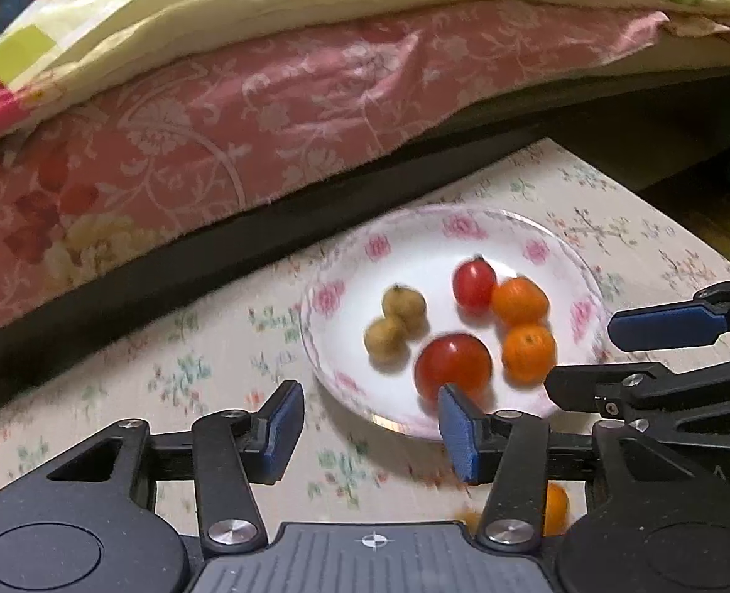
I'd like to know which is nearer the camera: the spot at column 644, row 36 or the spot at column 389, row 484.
spot at column 389, row 484
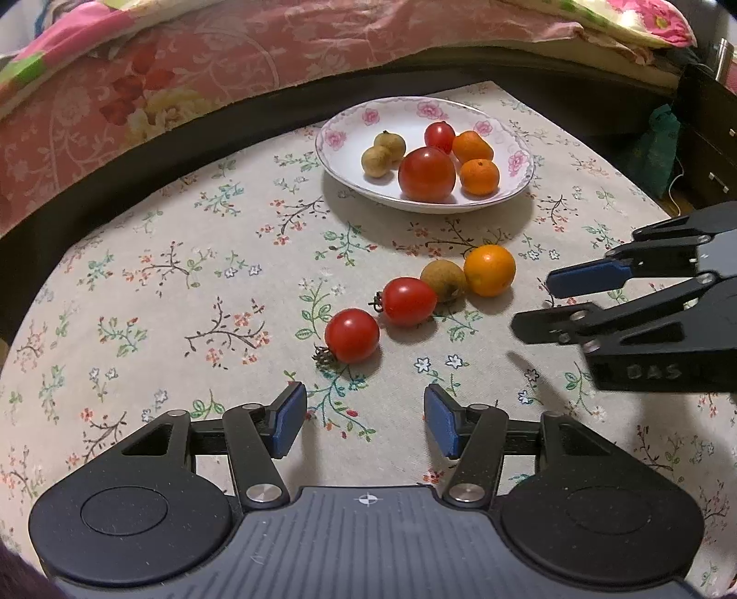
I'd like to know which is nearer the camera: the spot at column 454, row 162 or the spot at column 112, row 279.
spot at column 112, row 279
